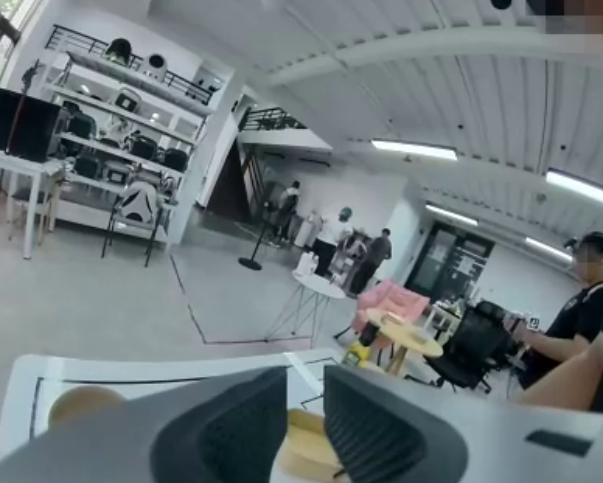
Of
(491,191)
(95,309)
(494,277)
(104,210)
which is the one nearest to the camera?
(95,309)

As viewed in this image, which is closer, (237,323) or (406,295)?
(237,323)

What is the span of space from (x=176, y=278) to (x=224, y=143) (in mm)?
3909

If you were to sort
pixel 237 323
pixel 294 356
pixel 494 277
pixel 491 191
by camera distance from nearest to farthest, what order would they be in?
1. pixel 294 356
2. pixel 237 323
3. pixel 491 191
4. pixel 494 277

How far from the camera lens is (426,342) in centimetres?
140.0

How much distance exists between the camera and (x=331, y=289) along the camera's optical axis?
1.874m

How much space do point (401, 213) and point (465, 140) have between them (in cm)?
200.1

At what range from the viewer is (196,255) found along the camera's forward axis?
3.230 m

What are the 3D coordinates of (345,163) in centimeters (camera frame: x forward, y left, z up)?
(509.1, -98.8, 174.9)

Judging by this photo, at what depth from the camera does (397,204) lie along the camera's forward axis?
4.254 m

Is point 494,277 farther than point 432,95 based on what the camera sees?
Yes

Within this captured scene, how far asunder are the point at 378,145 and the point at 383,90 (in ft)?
2.505

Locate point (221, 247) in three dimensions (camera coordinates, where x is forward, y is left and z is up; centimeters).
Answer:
(388.2, 136.5, -10.0)

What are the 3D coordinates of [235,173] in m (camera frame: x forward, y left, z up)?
(6.543, 1.903, 1.990)

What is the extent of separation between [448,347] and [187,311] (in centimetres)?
264.1

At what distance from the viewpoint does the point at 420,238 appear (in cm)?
478.8

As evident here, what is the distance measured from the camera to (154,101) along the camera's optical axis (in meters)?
6.513

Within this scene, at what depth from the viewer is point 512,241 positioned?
391.9 cm

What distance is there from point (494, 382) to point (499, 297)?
1.903 metres

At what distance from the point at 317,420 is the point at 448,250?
5.188 m

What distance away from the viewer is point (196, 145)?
2764 mm

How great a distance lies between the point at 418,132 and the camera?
9.894 feet

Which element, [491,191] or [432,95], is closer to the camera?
[432,95]
